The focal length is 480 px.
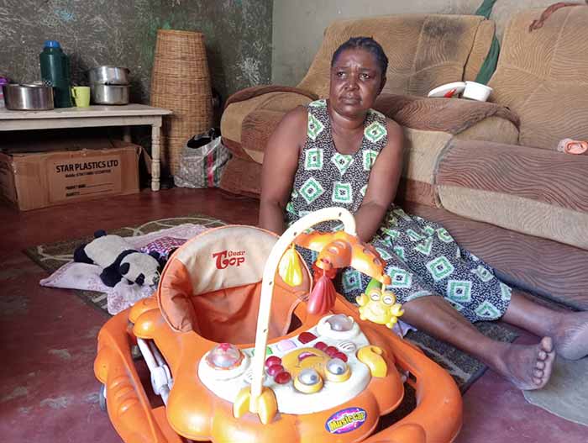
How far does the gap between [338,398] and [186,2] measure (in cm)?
281

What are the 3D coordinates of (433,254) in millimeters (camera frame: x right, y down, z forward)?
(378, 89, 1293)

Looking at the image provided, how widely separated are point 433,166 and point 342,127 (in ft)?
1.24

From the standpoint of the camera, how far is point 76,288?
1.39 m

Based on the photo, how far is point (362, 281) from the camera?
122cm

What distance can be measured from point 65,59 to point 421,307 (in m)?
2.12

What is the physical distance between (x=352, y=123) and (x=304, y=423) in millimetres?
834

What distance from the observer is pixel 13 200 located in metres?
2.10

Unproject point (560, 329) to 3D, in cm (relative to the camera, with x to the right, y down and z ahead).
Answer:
(61, 25, 110)

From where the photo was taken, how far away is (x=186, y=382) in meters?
0.70

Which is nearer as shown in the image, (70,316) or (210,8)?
(70,316)

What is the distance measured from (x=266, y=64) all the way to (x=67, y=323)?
2.62 meters

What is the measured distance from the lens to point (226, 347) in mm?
716

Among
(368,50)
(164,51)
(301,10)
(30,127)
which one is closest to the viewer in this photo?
(368,50)

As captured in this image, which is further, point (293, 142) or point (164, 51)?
point (164, 51)

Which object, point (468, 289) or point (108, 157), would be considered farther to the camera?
point (108, 157)

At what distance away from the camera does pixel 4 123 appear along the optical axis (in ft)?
6.43

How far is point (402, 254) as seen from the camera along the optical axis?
130cm

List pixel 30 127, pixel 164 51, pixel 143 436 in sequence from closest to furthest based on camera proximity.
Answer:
pixel 143 436 < pixel 30 127 < pixel 164 51

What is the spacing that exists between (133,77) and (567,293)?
2470mm

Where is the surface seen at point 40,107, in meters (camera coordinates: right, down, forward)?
(-1.10, -0.50, 2.07)

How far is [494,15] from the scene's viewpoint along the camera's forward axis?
87.7 inches

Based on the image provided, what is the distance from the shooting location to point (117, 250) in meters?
1.50
